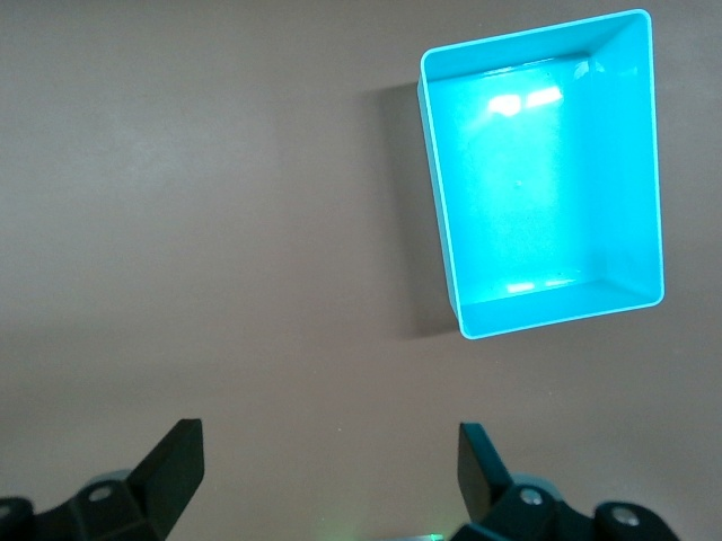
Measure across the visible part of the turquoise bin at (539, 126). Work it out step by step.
True size ≈ 33.0 cm
Opposite edges: (530, 30), (574, 318)
Size in pixels = sqrt((574 - 530)^2 + (318 - 30)^2) = 291 px
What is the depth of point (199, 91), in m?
0.550
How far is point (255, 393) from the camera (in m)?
0.632
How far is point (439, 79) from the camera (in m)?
0.551
